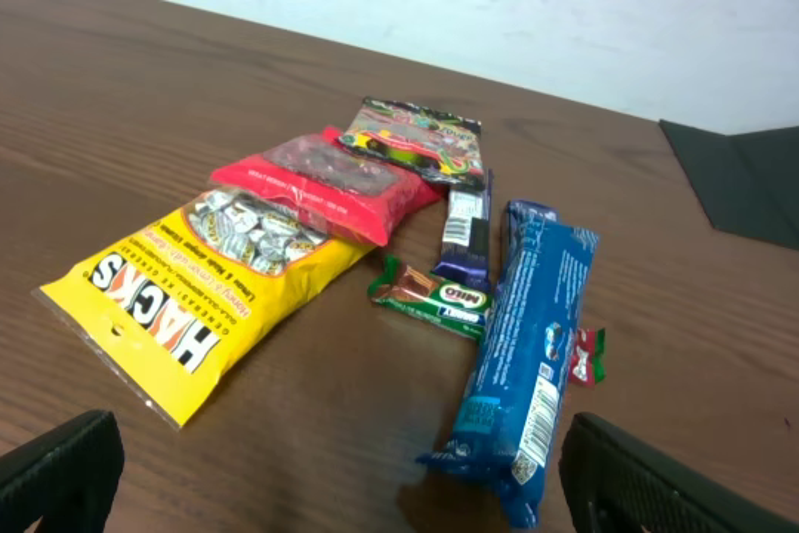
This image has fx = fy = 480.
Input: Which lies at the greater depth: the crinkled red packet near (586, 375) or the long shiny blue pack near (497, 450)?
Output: The crinkled red packet is further.
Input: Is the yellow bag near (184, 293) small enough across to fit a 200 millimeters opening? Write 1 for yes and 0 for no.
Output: 1
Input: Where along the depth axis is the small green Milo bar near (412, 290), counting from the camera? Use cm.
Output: It's roughly 28.6 centimeters from the lens.
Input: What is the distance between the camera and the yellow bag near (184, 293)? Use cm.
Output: Somewhere near 24.9 centimeters.
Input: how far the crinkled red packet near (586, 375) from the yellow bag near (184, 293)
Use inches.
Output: The distance is about 8.9 inches.
